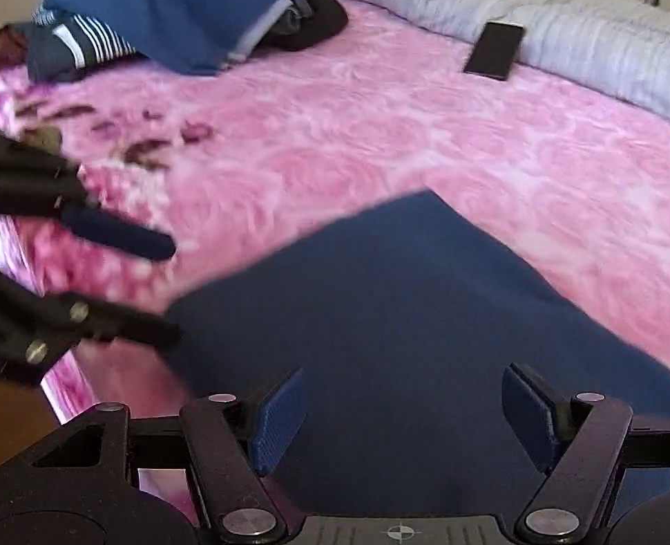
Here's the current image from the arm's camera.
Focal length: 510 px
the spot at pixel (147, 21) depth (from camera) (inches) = 23.2
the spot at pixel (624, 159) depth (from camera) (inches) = 21.7
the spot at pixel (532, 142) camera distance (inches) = 22.3
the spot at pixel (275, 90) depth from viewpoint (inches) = 23.8
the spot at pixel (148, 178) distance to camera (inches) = 16.8
